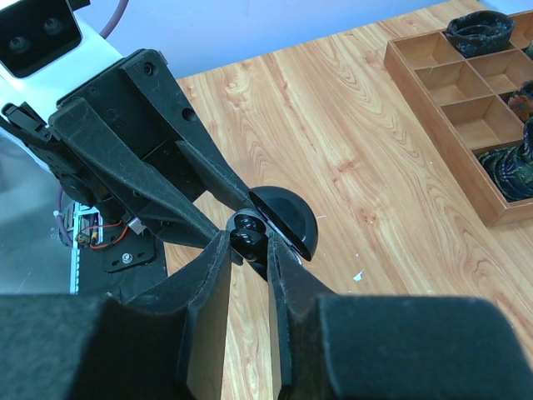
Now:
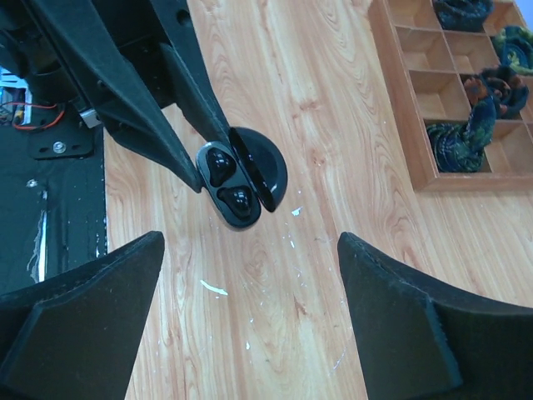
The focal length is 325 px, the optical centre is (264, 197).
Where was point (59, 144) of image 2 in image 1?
[126, 255]
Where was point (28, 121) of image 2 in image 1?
[101, 240]
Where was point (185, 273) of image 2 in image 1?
[255, 363]
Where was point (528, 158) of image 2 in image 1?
out of view
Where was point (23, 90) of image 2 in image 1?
[96, 214]
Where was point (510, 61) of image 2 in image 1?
out of view
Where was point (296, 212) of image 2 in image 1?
[358, 278]
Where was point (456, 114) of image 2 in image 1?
[510, 135]
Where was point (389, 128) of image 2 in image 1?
[437, 167]
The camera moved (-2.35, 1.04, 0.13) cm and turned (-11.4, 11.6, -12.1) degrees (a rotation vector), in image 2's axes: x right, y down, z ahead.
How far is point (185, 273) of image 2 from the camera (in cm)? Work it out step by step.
Match in image 1: (255, 363)
Lens distortion: small
Without the rotation = (255, 363) rotated by (11.4, -11.6, 12.1) degrees = (164, 281)
Shift in x = 164 - 185 = -21 px
Pixels from centre = 164 - 264 = -100 px
Depth = (focal length * move right - pixels from centre * move ahead) / shift = (325 * (-2.35) - (-100) * 0.13) / (-21) = (-763.75 - (-13)) / (-21) = -750.75 / (-21) = 35.8 cm
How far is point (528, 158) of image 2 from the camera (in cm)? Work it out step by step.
Match in image 1: out of view, so can't triangulate
Depth: about 46.1 cm
